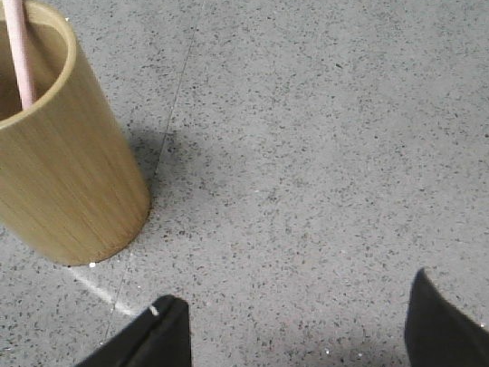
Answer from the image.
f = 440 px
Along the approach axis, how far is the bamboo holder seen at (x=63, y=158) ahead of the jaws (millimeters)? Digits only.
94
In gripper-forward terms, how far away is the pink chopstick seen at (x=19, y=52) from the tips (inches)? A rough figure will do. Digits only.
5
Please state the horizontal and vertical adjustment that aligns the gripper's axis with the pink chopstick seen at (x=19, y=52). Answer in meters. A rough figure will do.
0.13 left, then 0.06 up
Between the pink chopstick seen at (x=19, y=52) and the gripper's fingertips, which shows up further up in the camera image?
the pink chopstick seen at (x=19, y=52)
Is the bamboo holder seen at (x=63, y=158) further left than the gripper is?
yes
